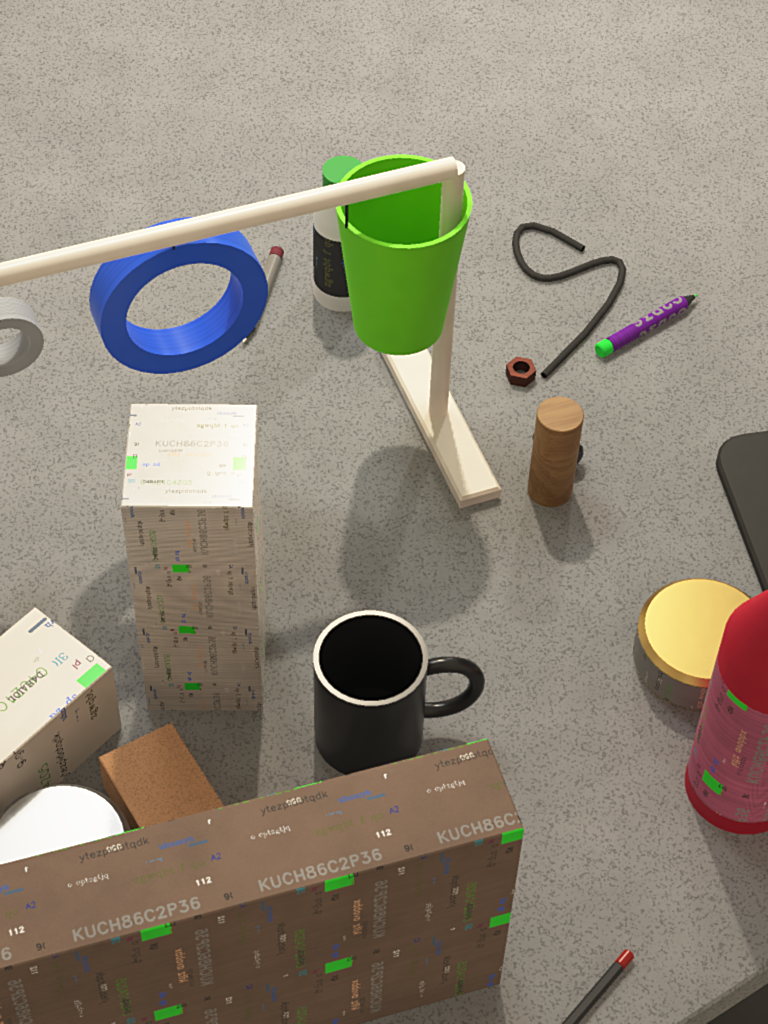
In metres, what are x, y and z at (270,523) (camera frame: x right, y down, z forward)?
(-0.077, 0.008, 1.323)

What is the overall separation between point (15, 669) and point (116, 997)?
9.83 inches

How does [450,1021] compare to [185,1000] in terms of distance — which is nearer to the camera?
[185,1000]

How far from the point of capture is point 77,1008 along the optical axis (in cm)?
97.9

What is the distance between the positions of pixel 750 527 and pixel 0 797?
0.528 metres

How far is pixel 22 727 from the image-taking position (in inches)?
44.80

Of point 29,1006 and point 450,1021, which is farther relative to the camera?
point 450,1021

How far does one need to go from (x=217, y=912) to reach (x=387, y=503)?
0.447 m

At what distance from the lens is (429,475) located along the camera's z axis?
1353mm

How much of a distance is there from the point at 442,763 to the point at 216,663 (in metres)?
0.232

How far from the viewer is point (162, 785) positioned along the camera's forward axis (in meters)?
1.154

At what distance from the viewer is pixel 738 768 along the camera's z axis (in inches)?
44.46

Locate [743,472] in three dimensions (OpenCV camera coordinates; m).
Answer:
(0.248, -0.027, 1.348)

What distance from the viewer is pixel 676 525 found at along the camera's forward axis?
1.330 metres

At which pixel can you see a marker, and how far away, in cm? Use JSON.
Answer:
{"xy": [643, 325], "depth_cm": 143.3}

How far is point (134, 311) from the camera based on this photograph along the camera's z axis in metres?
1.445

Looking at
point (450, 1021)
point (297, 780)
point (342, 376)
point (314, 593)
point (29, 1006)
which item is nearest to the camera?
point (29, 1006)

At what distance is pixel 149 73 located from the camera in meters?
1.616
